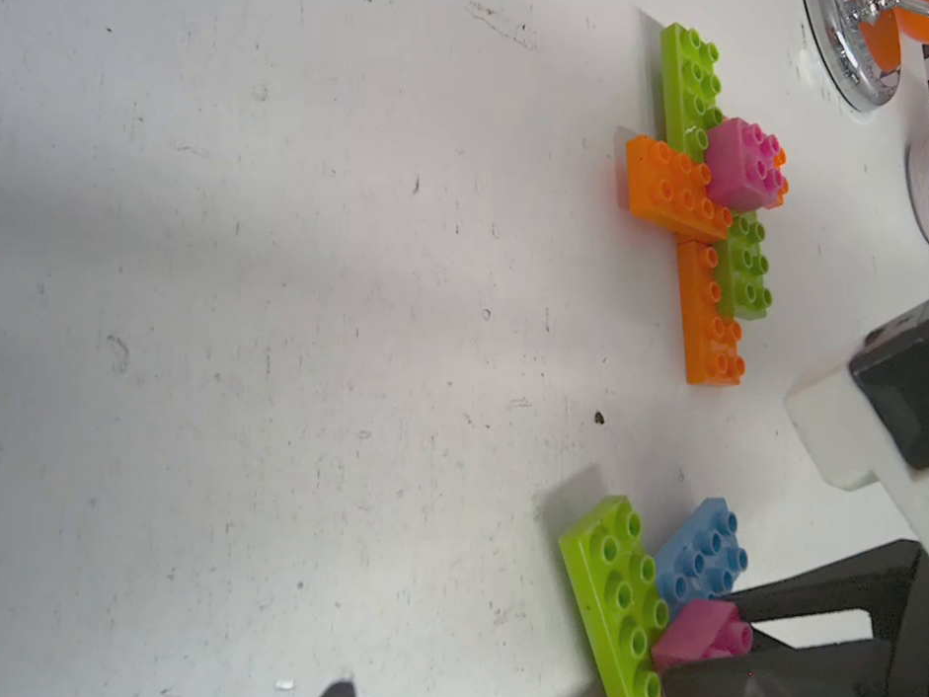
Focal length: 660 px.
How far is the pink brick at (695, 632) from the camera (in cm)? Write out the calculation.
Real size ≈ 3.0 cm
Edge pixels: (659, 641), (744, 622)
Apparent size = √((744 - 659)² + (641 - 622)²) = 87 px
Distance = focal length · real size / apparent size = 660 · 3.0 / 87 = 22.8 cm
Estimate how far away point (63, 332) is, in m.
0.147
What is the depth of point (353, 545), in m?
0.185
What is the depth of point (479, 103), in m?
0.248
